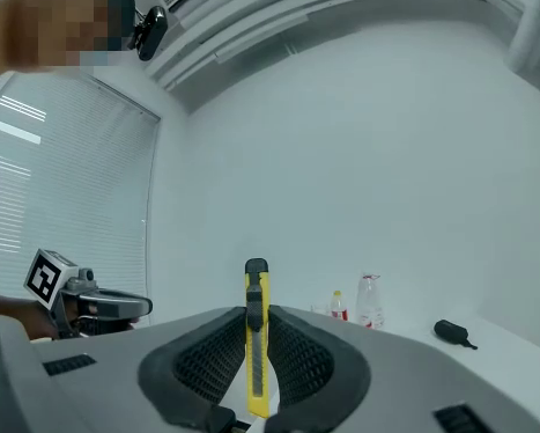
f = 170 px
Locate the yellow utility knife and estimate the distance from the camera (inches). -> (257, 335), 4 inches
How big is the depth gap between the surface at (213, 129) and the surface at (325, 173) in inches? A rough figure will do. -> ~18 inches.
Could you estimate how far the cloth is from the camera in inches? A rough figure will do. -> I can't find the cloth in this picture.
